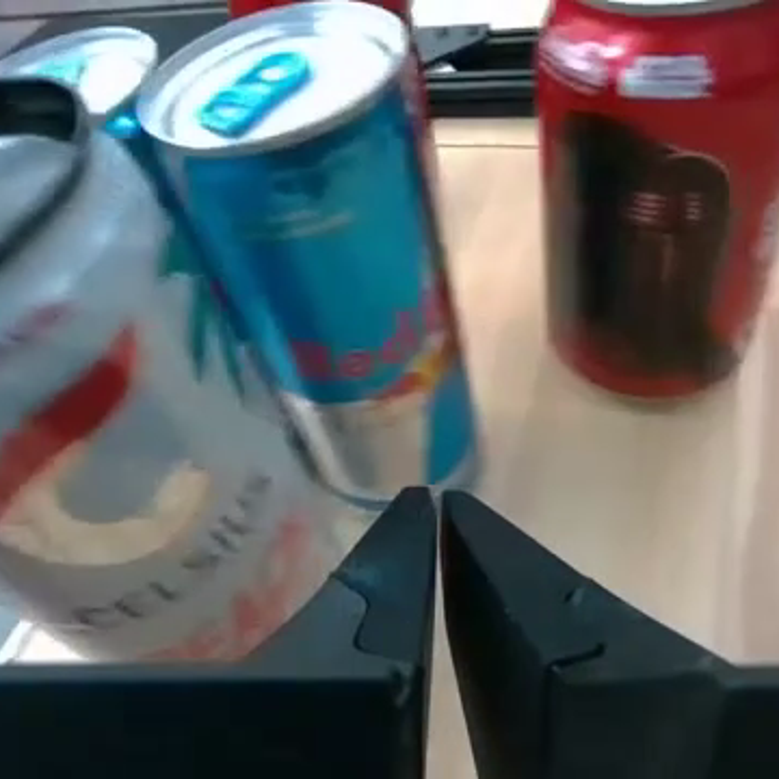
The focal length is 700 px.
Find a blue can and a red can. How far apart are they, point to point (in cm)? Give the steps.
Blue can: pixel (312, 239), depth ≈ 13.0 cm
Red can: pixel (658, 185), depth ≈ 16.1 cm
Offset across the image ≈ 8.0 cm
Depth offset = 16.1 - 13.0 = 3.1 cm
Straight-line distance = sqrt(offset across the image^2 + depth offset^2) = sqrt(8.0^2 + 3.1^2) = 8.6 cm
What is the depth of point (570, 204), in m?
0.18
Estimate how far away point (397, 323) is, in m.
0.15
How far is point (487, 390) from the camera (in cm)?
24.1
